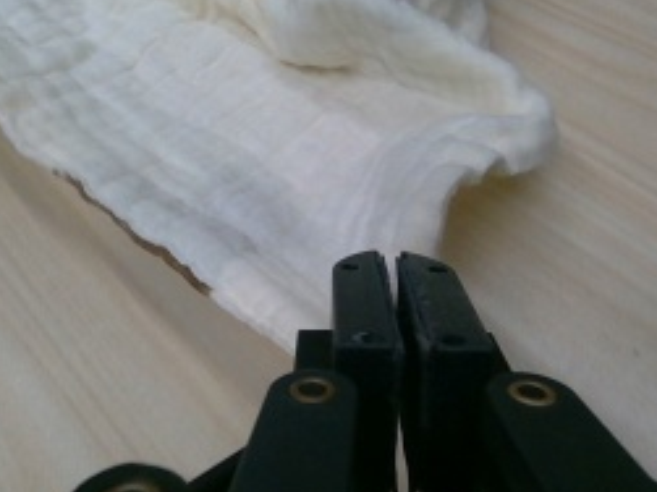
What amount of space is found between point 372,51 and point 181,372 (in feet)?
0.35

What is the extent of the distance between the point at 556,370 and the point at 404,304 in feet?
0.21

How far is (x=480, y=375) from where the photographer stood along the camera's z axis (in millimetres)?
72

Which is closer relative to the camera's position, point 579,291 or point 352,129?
point 579,291

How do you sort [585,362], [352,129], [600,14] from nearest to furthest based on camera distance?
[585,362] → [352,129] → [600,14]

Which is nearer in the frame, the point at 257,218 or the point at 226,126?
the point at 257,218

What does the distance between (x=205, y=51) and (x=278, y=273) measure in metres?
0.10

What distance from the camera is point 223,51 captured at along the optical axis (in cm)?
19.2

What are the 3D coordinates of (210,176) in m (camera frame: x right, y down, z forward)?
(-0.034, -0.020, 0.164)

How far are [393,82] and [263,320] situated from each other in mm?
93

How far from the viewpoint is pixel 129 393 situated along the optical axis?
0.468 ft

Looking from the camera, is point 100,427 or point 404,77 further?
point 404,77

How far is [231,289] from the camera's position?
0.12 meters

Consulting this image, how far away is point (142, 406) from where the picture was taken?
0.14 metres

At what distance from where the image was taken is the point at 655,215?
0.15 metres

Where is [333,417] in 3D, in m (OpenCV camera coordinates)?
(0.001, 0.020, 0.065)

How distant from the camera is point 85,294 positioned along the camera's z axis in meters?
0.16

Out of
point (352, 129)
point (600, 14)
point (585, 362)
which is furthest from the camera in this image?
point (600, 14)

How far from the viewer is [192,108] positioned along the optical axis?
0.18 m

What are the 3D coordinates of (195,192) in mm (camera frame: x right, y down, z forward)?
(-37, -15, 161)

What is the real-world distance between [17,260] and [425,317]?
0.444ft

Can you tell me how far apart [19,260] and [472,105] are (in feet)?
0.46

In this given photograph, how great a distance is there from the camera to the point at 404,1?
16.6cm
